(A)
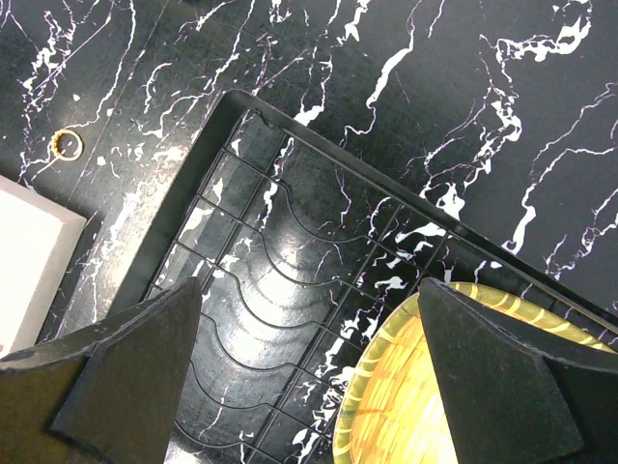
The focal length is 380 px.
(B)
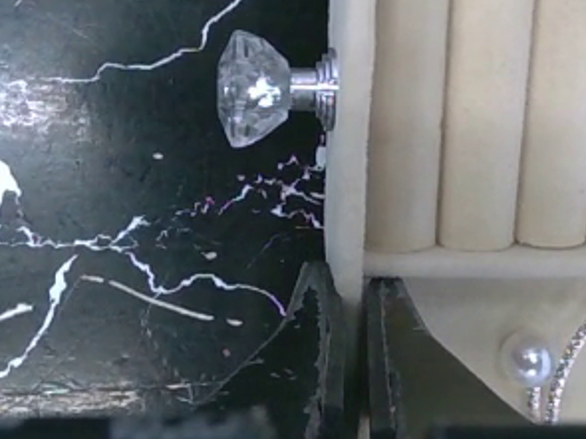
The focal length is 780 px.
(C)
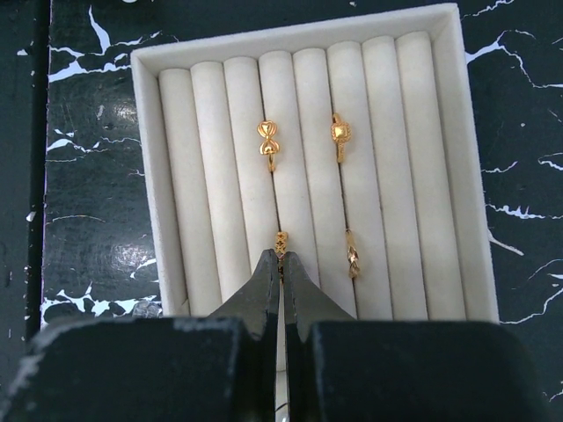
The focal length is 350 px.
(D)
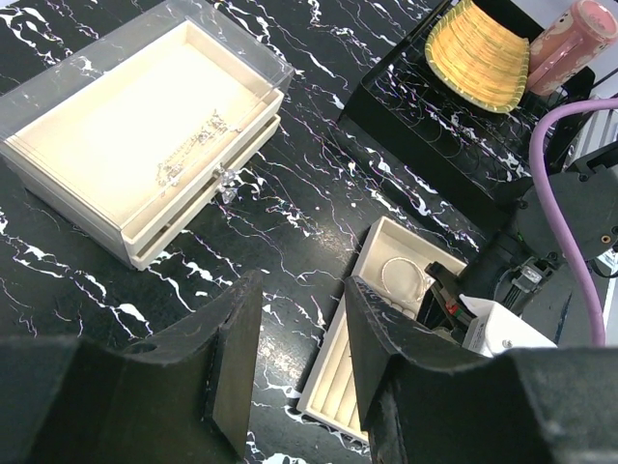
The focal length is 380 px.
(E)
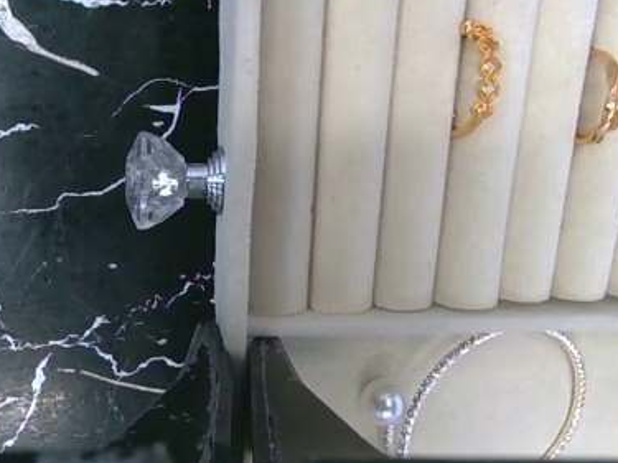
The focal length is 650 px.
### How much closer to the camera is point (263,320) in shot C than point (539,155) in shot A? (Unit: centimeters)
19.3 cm

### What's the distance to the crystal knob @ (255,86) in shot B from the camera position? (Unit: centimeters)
~12.6 cm

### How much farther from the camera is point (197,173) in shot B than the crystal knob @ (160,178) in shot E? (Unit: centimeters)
8.0 cm

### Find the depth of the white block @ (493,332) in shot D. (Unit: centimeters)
~23.8 cm

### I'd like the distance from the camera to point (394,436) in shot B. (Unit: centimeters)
~7.2 cm

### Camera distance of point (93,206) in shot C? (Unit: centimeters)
~16.8 cm

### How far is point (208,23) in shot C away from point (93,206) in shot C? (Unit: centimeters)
~10.5 cm

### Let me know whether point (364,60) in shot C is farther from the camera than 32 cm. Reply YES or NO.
NO

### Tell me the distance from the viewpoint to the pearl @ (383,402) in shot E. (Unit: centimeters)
~15.8 cm

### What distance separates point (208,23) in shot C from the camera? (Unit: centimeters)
~16.6 cm

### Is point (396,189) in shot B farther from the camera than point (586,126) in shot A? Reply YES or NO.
NO

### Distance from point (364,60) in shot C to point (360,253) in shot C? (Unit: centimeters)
~8.4 cm

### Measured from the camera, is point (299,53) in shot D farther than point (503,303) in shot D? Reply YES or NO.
YES

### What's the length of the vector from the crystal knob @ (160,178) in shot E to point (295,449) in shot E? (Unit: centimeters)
~6.5 cm

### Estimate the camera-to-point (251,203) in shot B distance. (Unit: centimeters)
~20.9 cm

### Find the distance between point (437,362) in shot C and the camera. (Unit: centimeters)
~3.2 cm

